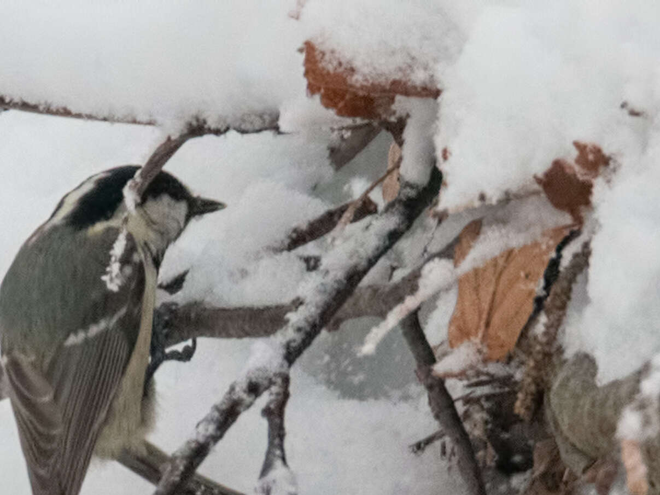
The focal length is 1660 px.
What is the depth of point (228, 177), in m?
0.444
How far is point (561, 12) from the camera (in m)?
0.295
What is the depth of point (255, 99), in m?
0.356
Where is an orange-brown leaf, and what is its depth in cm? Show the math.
Pixel: (498, 291)
Edge pixels: (455, 347), (556, 227)
Size in pixels = √((556 - 455)² + (347 - 227)²) = 157 px
True size ≈ 3.0 cm
Depth = focal length × true size / size in pixels = 1660 × 3.0 / 157 = 31.7 cm
